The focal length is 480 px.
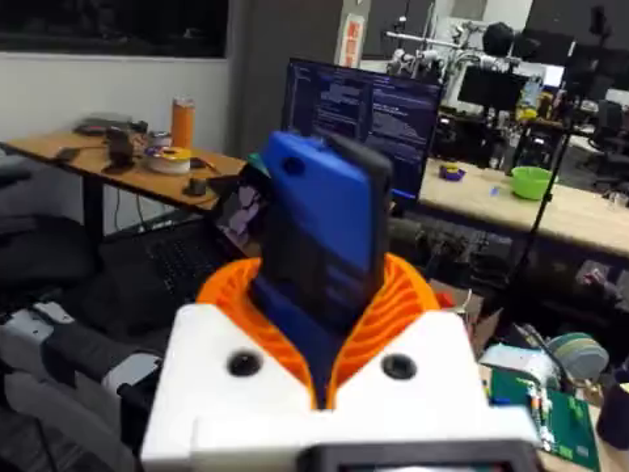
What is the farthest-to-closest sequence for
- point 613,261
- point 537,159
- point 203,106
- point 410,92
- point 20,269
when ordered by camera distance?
point 203,106
point 537,159
point 613,261
point 20,269
point 410,92

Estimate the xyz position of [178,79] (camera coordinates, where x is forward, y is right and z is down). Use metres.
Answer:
(2.848, -0.814, -0.941)

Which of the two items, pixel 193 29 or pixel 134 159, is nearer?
pixel 134 159

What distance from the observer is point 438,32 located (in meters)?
6.08

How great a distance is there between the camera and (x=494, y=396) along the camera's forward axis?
798 millimetres

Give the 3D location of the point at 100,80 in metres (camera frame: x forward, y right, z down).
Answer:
(2.364, -1.070, -0.777)

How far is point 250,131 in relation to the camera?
130.70 inches

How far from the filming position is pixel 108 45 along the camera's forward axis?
7.752ft

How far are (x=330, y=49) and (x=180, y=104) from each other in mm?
1276

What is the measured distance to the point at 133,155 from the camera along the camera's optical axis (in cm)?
192.2

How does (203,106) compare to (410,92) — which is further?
(203,106)

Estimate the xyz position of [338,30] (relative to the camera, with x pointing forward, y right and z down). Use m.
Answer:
(2.844, 0.144, -1.225)

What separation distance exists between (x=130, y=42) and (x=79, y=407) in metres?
2.45

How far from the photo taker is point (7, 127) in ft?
6.59

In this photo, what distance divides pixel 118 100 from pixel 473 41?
16.620 feet

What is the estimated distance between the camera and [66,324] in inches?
19.15

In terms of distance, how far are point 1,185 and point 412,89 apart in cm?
159.4

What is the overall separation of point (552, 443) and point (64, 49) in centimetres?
239.0

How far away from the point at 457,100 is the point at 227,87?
274.2 cm

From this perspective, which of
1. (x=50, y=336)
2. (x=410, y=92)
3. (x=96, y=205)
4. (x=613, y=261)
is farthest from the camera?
(x=96, y=205)

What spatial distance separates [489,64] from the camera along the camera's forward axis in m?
5.96

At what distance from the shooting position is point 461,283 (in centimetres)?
246.0

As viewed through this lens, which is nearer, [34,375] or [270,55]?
[34,375]
